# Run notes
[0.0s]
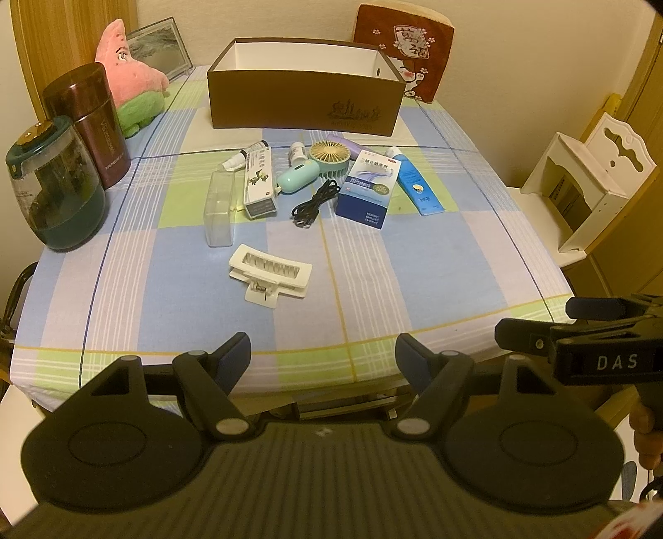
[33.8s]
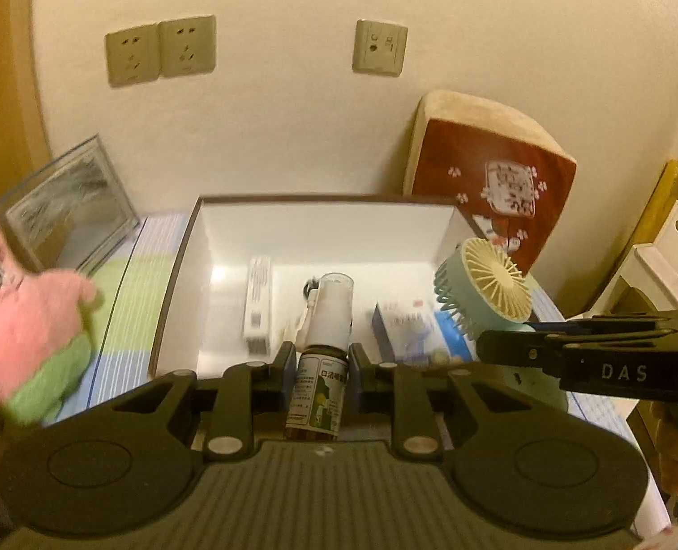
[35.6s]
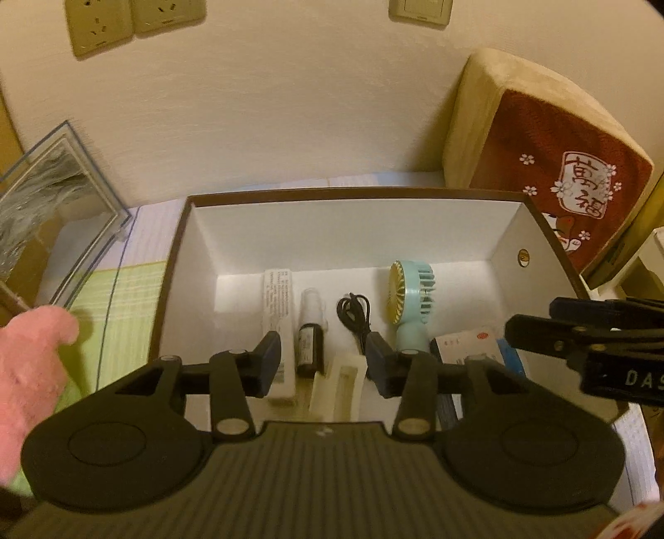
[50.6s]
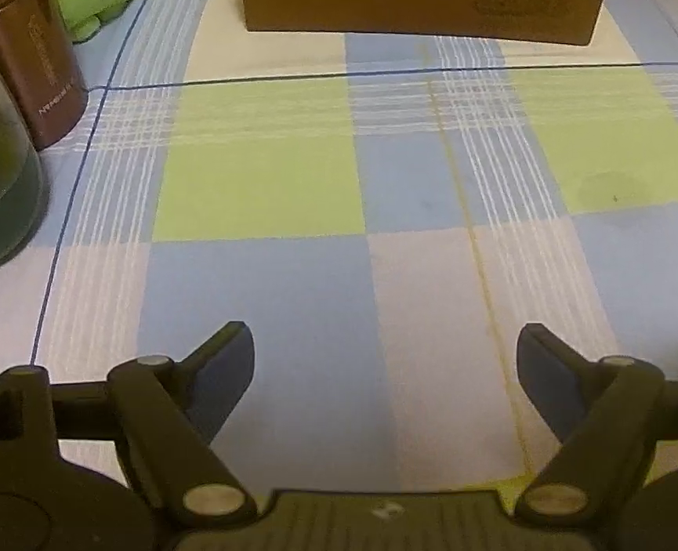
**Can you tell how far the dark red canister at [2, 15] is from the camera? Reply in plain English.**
34.2 centimetres or so.

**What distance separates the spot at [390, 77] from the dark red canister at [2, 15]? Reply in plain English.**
The distance is about 32.4 centimetres.

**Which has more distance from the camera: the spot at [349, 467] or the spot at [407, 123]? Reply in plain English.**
My answer is the spot at [407, 123].

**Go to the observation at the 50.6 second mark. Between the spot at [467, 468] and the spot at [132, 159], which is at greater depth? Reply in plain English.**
That's the spot at [132, 159].

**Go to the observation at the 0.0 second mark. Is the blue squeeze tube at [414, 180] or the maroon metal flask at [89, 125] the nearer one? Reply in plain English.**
Looks like the maroon metal flask.

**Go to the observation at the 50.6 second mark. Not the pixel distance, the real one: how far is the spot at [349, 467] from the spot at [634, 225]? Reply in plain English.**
They're about 26.5 centimetres apart.

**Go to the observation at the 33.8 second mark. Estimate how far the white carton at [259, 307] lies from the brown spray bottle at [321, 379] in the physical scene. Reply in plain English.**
Roughly 24.5 centimetres.

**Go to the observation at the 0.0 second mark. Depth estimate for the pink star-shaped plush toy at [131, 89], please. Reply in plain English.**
Close to 41.1 centimetres.

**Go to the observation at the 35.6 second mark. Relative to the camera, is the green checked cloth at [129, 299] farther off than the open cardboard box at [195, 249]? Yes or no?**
Yes.

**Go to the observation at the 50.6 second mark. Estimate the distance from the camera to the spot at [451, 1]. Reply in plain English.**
Roughly 47.8 centimetres.

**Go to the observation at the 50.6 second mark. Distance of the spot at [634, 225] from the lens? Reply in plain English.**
38.9 centimetres from the camera.

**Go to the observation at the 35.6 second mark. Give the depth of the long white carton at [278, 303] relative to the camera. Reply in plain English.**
It's 27.5 centimetres away.

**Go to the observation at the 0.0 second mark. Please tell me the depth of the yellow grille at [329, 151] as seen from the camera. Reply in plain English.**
Roughly 44.8 centimetres.

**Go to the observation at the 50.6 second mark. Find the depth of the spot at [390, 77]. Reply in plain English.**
Roughly 48.3 centimetres.

